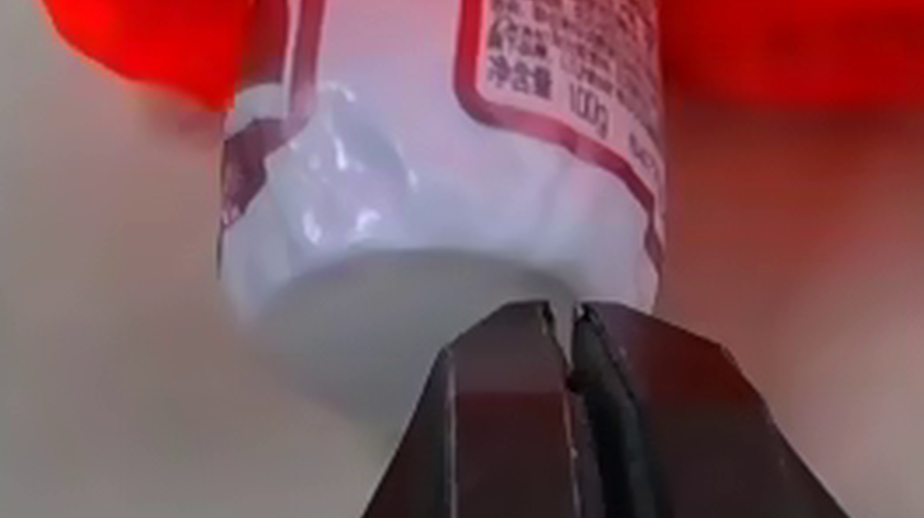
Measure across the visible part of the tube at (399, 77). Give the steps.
True size ≈ 3.4 cm
Opposite edges: (243, 77), (659, 77)
Size in pixels = 659 - 243 = 416 px
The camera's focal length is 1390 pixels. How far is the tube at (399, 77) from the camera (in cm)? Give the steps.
Depth = focal length * true size / size in pixels = 1390 * 3.4 / 416 = 11.4 cm
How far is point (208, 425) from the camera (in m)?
0.129
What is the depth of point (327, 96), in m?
0.109
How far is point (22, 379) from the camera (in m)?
0.138
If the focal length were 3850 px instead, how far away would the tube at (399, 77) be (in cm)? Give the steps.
Depth = focal length * true size / size in pixels = 3850 * 3.4 / 416 = 31.5 cm
